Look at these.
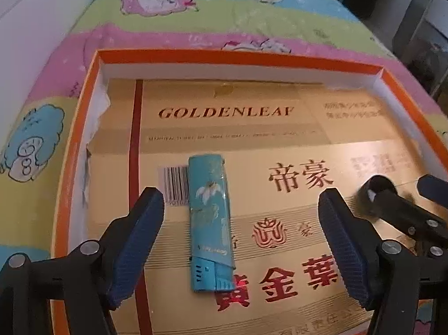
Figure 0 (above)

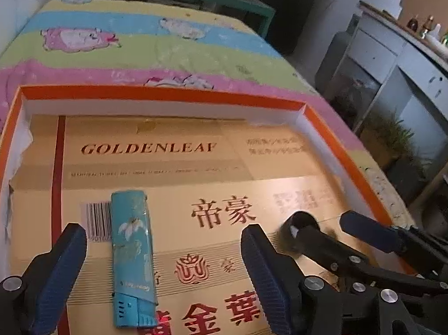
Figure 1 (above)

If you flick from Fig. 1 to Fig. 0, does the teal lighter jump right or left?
Right.
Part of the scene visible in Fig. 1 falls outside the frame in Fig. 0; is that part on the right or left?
Right.
